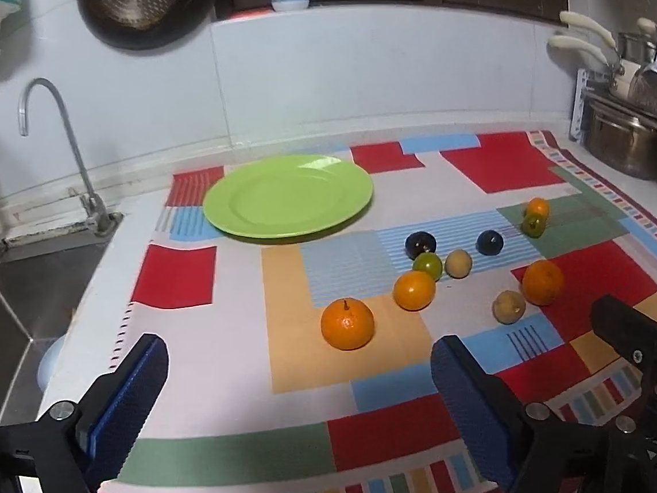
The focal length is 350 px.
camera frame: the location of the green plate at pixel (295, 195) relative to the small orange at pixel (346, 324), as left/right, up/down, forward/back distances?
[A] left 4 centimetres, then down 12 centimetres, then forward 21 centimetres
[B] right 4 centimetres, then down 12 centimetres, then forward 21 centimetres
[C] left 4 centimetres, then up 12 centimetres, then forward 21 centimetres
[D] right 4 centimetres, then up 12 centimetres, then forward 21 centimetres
C
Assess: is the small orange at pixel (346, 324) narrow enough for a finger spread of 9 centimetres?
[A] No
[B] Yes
B
